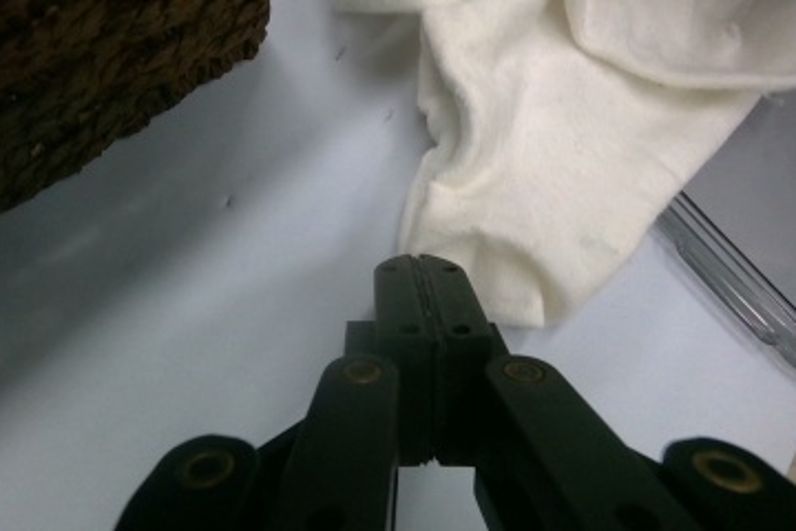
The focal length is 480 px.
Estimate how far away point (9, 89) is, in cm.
7.7
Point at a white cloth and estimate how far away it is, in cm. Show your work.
Position in the image: (573, 142)
Edges: (423, 45), (650, 221)
Size in the image = √((650 − 423)² + (221 − 45)²) = 287 px
True size ≈ 6.5 cm
Depth = focal length × true size / size in the image = 480 × 6.5 / 287 = 10.9 cm
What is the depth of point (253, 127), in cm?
12.0
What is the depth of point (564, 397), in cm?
6.2
